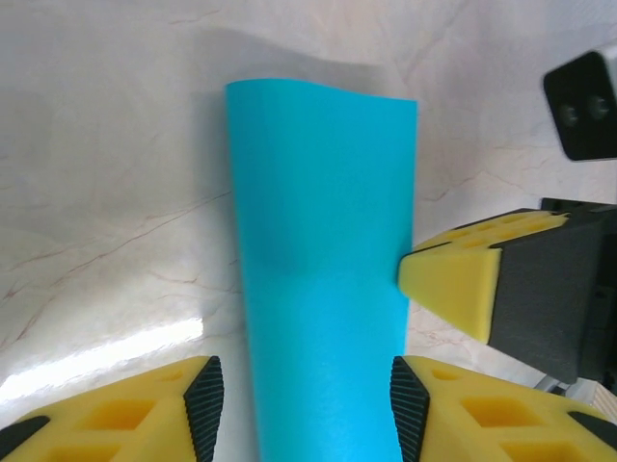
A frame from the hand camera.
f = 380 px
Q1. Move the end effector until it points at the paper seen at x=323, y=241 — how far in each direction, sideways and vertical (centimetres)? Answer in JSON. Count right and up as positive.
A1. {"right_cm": 0.6, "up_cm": 1.3}

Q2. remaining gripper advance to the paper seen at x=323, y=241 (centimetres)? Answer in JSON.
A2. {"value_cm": 4.6}

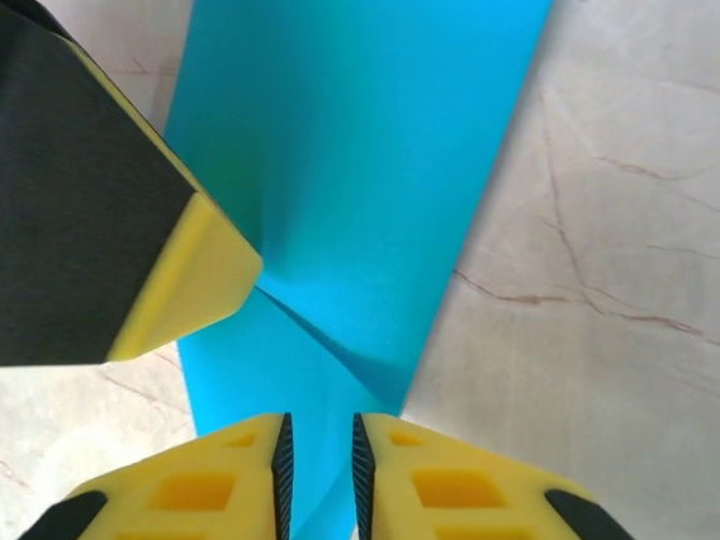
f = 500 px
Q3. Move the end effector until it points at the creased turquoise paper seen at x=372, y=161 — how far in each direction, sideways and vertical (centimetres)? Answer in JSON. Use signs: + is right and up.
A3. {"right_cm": 1.2, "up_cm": 4.0}

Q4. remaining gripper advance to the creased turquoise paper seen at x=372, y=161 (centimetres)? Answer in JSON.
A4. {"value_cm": 4.7}

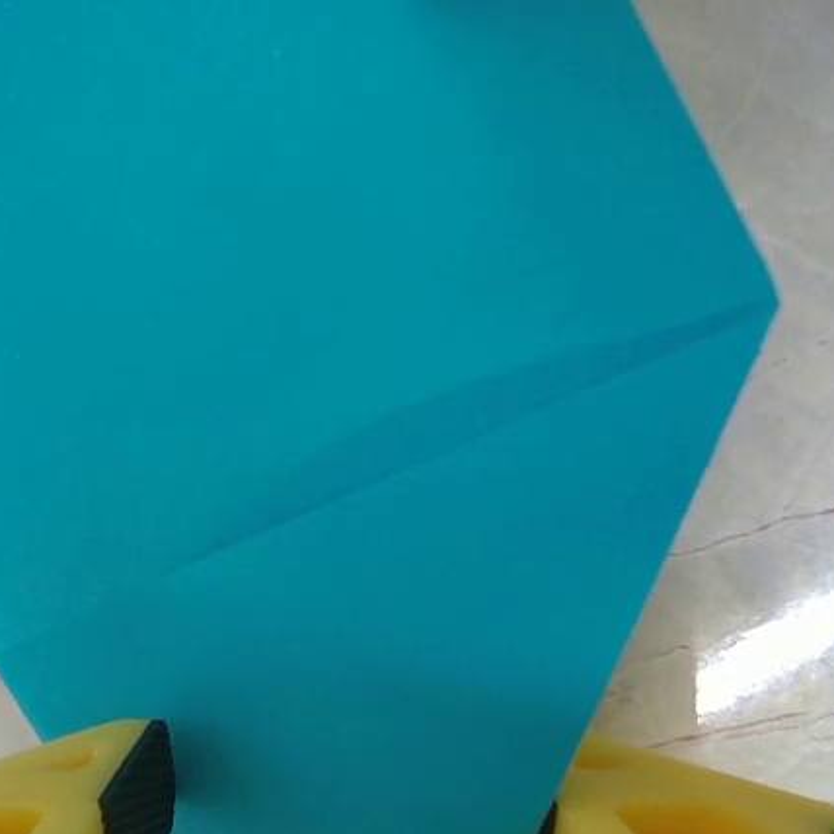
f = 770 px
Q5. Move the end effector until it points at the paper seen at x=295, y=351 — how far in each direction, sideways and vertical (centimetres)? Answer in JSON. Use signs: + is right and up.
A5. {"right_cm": -0.3, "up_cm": 4.7}

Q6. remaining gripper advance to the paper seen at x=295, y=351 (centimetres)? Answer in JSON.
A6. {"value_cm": 1.2}

